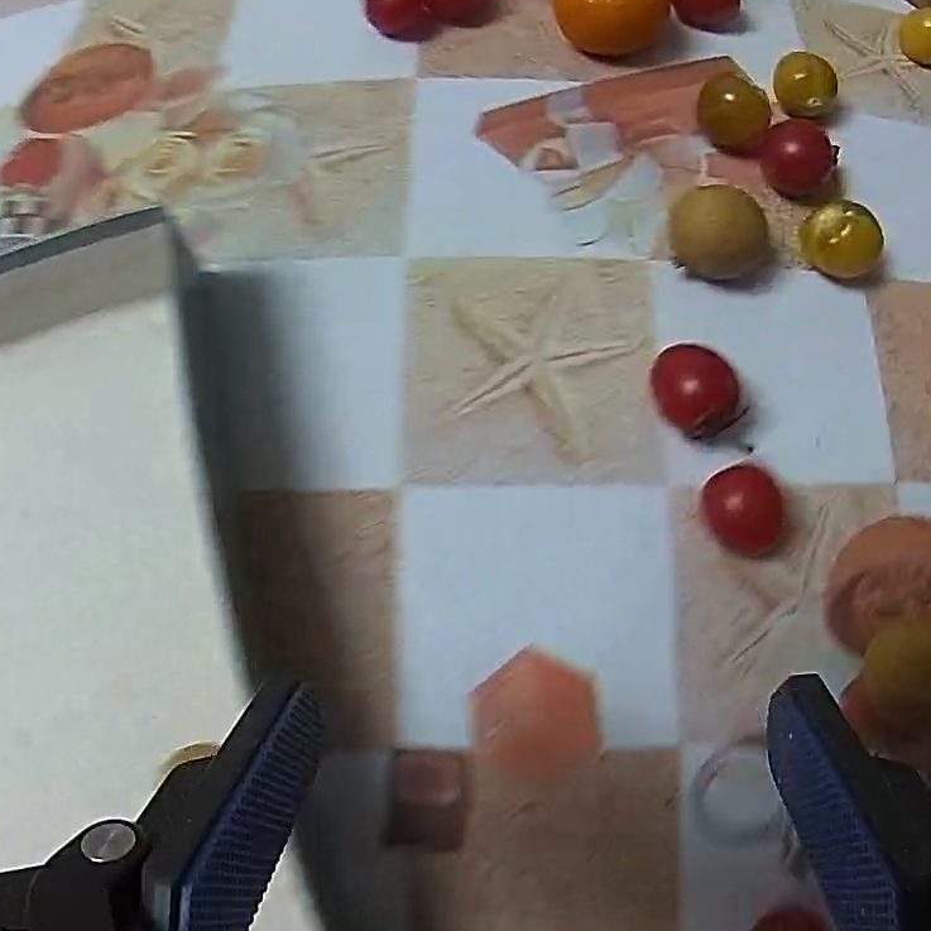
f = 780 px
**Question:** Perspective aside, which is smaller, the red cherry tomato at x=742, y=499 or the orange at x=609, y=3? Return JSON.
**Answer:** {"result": "red cherry tomato"}

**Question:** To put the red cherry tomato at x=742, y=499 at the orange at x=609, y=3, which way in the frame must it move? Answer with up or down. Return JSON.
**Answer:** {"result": "up"}

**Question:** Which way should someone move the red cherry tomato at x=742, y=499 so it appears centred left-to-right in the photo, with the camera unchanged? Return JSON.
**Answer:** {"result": "left"}

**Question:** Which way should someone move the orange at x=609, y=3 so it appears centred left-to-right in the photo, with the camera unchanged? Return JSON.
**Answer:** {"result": "left"}

